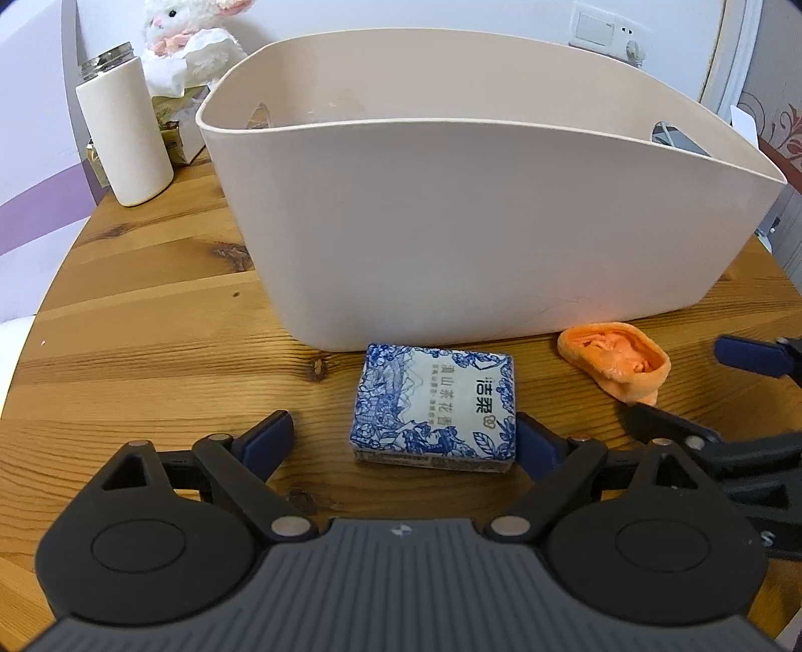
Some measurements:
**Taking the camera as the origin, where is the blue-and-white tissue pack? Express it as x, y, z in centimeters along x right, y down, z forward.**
(1.4, 3.0, 13.5)

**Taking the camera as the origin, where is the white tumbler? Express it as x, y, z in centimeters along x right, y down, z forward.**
(-23.1, -15.0, 24.1)

